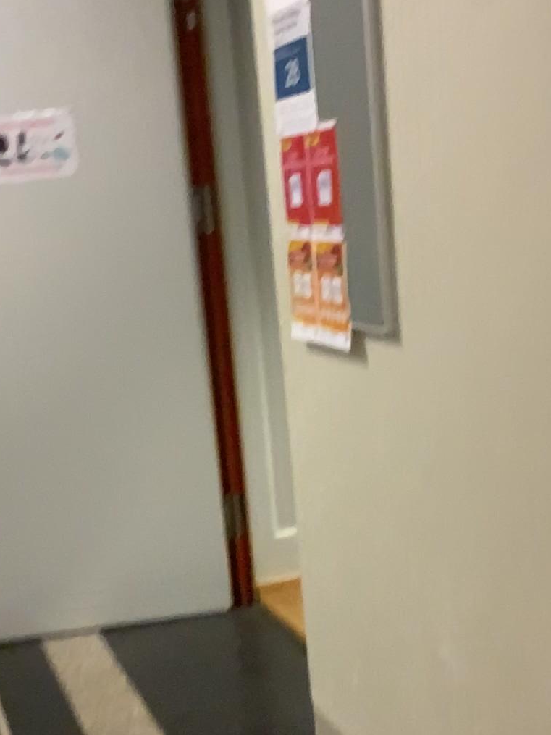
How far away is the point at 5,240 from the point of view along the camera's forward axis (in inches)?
152

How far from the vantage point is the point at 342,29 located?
6.87 feet

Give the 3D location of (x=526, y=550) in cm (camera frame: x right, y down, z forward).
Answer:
(37, 27, 173)

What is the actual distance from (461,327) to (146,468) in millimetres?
2380

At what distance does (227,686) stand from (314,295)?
1590 mm

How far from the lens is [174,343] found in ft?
13.2

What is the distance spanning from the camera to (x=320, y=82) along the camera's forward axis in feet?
7.19

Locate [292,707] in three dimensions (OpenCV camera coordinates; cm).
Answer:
(5, 96, 326)

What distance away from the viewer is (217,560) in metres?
4.17

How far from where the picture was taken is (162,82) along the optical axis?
3.87 meters

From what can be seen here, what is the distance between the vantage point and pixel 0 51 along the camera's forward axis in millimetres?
3772

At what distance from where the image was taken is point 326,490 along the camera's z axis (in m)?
2.52

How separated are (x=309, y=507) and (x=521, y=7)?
135 cm

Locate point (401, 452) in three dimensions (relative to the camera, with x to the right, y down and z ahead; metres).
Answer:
(0.23, 0.15, 2.11)

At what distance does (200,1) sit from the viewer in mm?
3943
